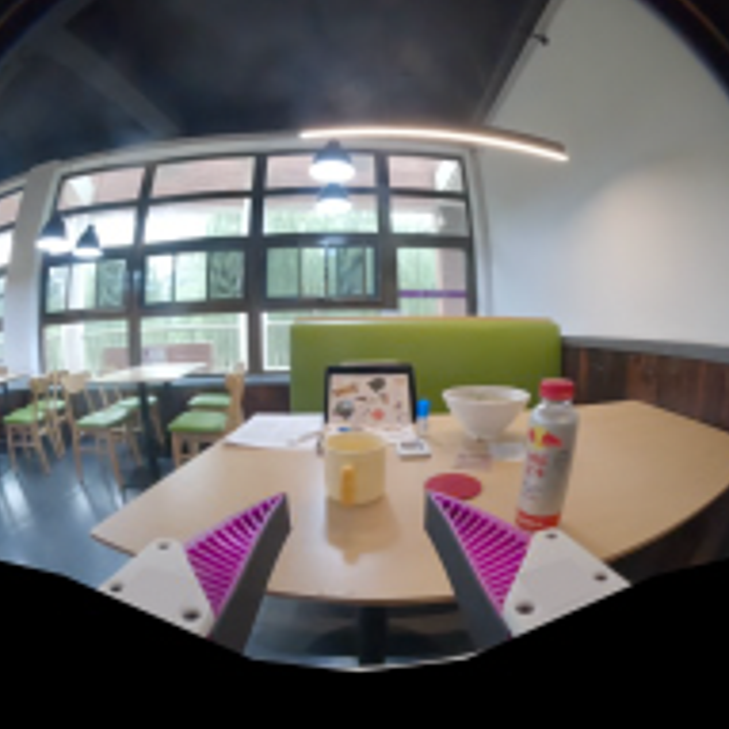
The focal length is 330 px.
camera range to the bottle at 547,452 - 0.3 m
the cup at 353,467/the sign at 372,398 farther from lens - the sign
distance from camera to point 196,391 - 2.9 m
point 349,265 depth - 3.2 m
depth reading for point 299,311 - 3.2 m
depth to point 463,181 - 3.0 m
